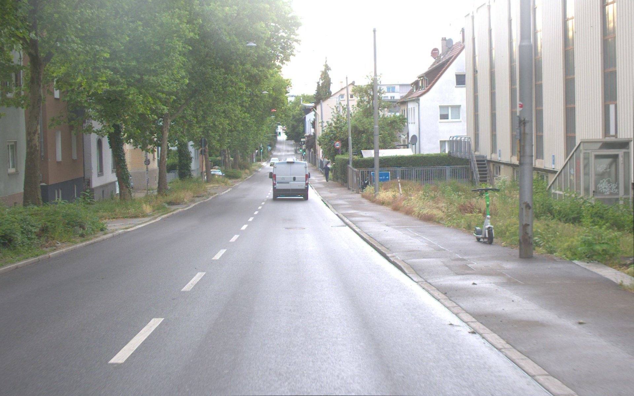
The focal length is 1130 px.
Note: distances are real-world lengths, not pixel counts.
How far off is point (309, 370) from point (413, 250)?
13205mm

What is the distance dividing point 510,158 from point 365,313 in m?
49.8

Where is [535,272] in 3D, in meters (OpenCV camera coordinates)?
(3.29, 1.17, 16.92)

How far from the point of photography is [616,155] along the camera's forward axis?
1308 inches

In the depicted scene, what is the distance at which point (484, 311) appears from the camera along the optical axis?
12.9 meters

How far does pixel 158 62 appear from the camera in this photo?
4156 cm

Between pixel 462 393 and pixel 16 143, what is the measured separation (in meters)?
41.0

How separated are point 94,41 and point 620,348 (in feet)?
77.4

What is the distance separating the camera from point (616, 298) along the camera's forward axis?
1367cm

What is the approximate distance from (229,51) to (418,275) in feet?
149

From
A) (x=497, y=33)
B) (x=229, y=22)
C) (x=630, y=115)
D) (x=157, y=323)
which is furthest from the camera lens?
(x=497, y=33)

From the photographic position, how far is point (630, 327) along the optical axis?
11.2 metres

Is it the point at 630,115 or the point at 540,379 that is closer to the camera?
the point at 540,379

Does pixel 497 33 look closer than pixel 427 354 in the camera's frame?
No

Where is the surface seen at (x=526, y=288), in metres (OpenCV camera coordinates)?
(2.81, 1.24, 15.01)

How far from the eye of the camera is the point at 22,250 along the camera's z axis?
20.9 m

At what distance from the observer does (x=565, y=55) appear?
48543 millimetres

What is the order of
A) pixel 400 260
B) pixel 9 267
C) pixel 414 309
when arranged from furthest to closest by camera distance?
pixel 400 260 > pixel 9 267 > pixel 414 309

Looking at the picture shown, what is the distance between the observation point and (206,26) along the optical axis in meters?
48.3

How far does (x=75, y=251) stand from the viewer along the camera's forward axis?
2373 centimetres

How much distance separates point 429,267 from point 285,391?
10590mm

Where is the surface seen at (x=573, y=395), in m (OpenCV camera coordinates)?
(1.81, 1.40, 7.92)

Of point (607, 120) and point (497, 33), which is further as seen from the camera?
point (497, 33)
